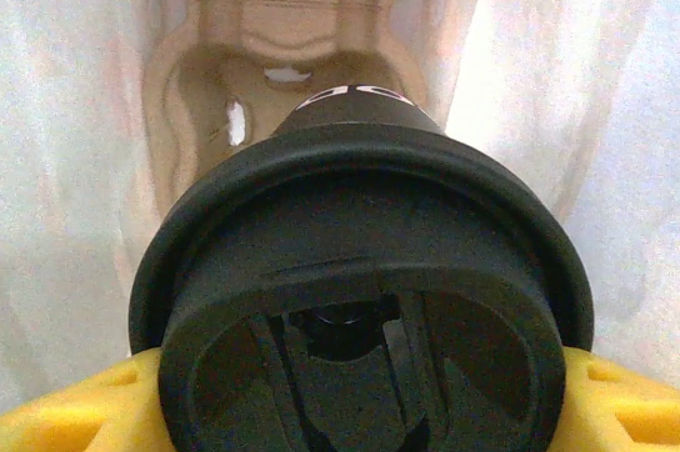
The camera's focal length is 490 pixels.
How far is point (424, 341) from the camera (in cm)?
7.3
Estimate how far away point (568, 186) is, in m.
0.26
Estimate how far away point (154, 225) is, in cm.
25.3
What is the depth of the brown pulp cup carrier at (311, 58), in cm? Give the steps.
True span ≈ 11.7 cm
Edge pixels: (151, 58), (411, 58)
Apparent span = 411 − 151 = 260 px
Depth = focal length × true span / apparent span = 490 × 11.7 / 260 = 22.1 cm
